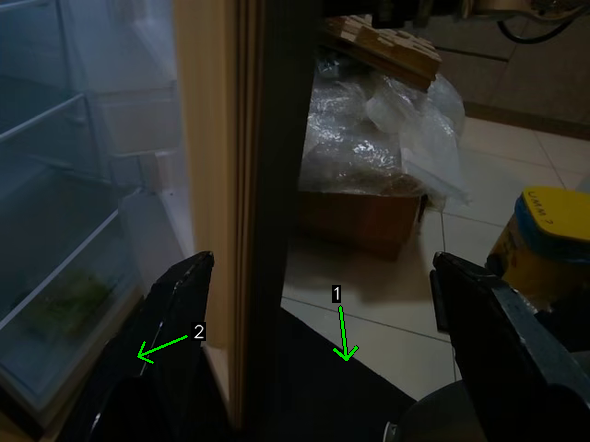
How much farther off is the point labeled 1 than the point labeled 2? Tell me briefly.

The gap is 84.1 cm.

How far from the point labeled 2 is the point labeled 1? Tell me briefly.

Around 91.5 cm, point to point.

